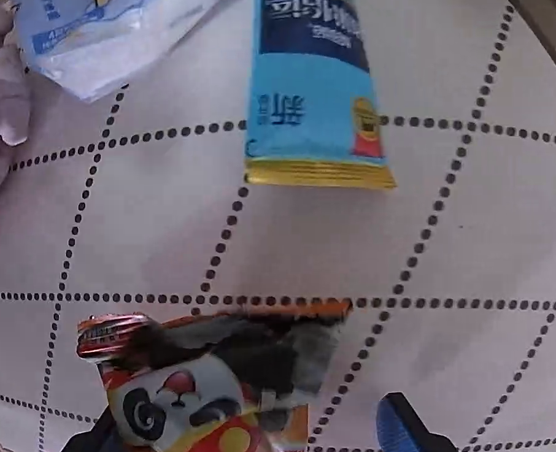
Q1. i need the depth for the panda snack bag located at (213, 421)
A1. 8.0 centimeters.

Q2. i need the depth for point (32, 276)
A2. 13.1 centimeters.

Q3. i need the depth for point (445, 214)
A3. 10.7 centimeters.

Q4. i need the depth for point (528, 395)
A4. 10.3 centimeters.

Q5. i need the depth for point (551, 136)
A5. 10.0 centimeters.

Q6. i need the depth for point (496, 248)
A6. 10.5 centimeters.

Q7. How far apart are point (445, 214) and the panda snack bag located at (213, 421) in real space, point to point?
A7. 8.8 centimeters.

